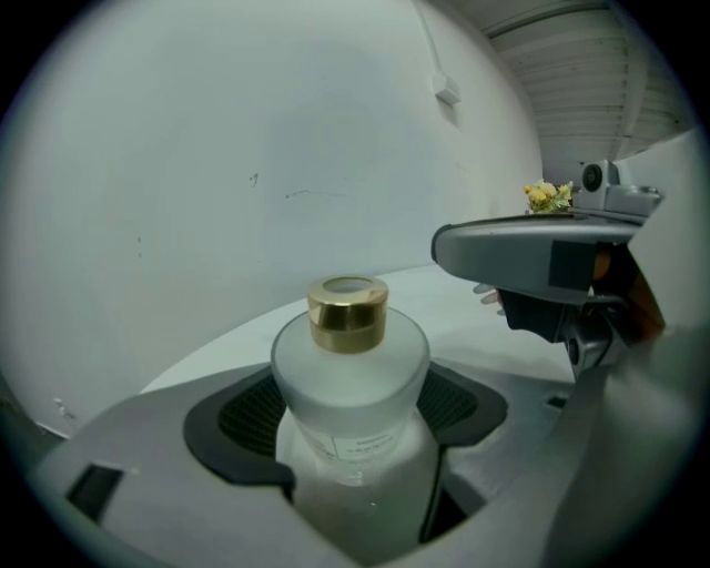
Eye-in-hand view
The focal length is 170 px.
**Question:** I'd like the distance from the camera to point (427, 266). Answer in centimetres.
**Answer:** About 42.8 centimetres

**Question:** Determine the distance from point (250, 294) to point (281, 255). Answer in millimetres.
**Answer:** About 92 millimetres

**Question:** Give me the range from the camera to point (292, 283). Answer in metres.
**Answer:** About 0.306 metres

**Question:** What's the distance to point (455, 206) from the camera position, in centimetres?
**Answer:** About 43.6 centimetres

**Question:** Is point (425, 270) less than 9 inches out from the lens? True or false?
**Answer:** False

